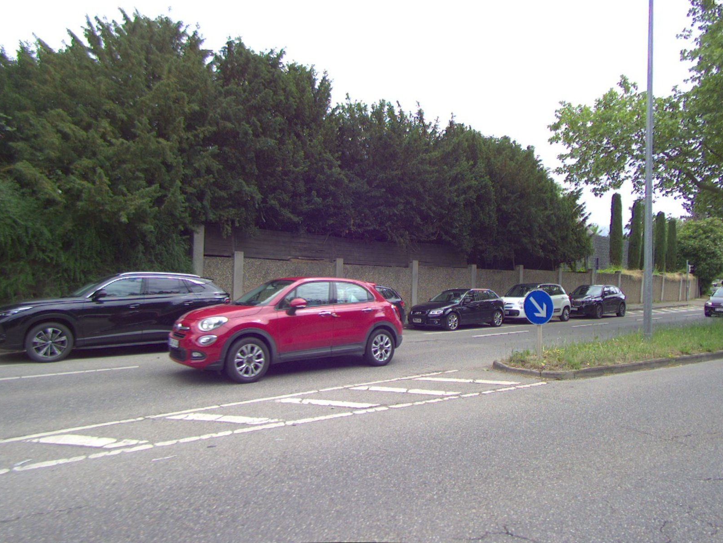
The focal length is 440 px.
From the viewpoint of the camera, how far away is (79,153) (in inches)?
465

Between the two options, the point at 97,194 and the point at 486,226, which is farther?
the point at 486,226

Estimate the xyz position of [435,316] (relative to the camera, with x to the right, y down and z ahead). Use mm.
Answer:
(2484, 1457, 15056)

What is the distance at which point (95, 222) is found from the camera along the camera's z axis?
11364mm

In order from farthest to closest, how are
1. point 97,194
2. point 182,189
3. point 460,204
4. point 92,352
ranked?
point 460,204
point 182,189
point 97,194
point 92,352

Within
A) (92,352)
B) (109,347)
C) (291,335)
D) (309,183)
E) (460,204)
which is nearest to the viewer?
(291,335)

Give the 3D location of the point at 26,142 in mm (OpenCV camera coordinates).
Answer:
(-8734, -3215, 11509)

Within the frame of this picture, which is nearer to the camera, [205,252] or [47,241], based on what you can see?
[47,241]

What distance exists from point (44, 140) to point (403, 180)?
13120 mm

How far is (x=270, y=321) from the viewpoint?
22.8ft

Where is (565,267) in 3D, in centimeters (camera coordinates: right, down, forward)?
(1391, -26, 3051)

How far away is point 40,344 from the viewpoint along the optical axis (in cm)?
810

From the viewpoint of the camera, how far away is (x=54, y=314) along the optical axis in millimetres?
8452

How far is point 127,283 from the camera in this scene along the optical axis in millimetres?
10345

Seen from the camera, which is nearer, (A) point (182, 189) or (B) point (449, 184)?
(A) point (182, 189)

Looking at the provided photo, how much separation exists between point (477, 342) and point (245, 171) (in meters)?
9.05

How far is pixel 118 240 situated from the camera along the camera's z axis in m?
12.1

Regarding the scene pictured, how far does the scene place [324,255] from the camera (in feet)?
55.7

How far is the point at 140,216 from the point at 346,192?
23.4 ft

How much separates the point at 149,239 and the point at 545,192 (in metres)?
19.3

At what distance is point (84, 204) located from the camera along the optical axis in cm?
1094

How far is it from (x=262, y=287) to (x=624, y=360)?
1068 cm

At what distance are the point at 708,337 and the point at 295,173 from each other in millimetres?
12268
